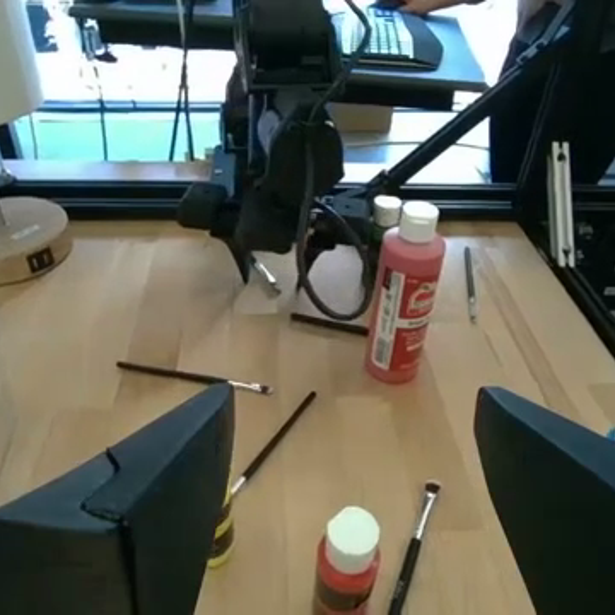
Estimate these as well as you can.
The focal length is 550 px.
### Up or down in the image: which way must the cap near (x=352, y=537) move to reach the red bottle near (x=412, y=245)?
Up

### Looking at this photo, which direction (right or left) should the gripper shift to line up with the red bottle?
Right

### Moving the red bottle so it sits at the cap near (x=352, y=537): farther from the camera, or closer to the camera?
Closer

